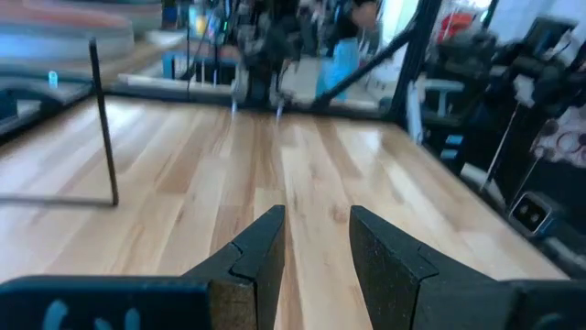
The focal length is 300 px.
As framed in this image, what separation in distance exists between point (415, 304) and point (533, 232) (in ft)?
1.428

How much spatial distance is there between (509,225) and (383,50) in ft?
1.516

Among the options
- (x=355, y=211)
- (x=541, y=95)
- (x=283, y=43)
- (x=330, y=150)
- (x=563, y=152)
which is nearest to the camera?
(x=355, y=211)

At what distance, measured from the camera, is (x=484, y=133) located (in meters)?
0.814

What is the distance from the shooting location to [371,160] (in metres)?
0.560

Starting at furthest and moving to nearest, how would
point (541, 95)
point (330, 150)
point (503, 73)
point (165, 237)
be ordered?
point (503, 73), point (541, 95), point (330, 150), point (165, 237)

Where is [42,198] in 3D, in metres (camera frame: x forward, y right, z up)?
(0.339, -0.292, -0.036)

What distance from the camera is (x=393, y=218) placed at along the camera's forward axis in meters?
0.401

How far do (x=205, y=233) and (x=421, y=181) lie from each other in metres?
0.369

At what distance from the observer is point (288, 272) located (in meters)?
0.294

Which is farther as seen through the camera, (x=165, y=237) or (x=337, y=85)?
(x=337, y=85)

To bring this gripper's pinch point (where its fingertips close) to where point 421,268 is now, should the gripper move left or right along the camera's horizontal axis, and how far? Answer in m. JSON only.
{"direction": "right", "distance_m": 0.017}

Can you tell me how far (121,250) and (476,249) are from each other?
40.4 cm

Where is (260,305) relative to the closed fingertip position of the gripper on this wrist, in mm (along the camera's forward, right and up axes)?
(-49, -17, -9)

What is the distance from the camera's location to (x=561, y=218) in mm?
361

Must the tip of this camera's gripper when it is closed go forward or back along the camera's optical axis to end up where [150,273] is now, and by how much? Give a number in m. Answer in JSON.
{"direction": "forward", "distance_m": 0.160}

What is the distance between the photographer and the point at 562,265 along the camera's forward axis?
13.99 inches

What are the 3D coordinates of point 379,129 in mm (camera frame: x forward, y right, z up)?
(732, 209, 94)

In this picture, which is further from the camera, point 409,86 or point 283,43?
point 409,86

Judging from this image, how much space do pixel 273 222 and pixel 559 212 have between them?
17.12 inches

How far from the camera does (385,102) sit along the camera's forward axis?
785 millimetres

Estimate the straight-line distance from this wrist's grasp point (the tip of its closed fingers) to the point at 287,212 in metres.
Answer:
0.276

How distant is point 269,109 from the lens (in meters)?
0.737

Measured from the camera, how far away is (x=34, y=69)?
0.883 feet

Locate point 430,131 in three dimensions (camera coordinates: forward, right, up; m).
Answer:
(0.806, 0.371, 0.099)

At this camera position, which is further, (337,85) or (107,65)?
(337,85)

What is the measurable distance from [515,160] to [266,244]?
2.546m
